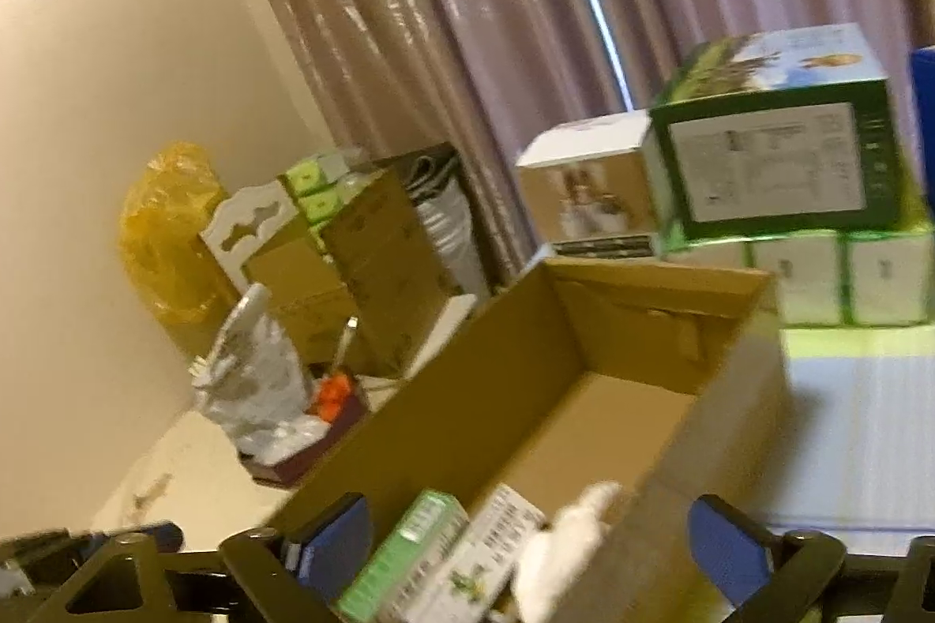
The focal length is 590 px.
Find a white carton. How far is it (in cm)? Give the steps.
Location: (478, 565)
Edges: (451, 551), (502, 590)
Span in pixels = √((502 - 451)² + (590 - 551)²) = 64 px
True span ≈ 4.5 cm
Depth = focal length · true span / span in pixels = 590 · 4.5 / 64 = 41.5 cm
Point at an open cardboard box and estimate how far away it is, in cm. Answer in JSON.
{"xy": [501, 384], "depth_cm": 49.5}
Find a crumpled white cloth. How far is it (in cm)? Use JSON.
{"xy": [565, 549], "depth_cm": 36.3}
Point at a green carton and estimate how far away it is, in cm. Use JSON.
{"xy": [407, 557], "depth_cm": 38.4}
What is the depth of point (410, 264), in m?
1.441
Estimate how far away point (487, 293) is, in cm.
185.2
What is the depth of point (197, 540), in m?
1.042
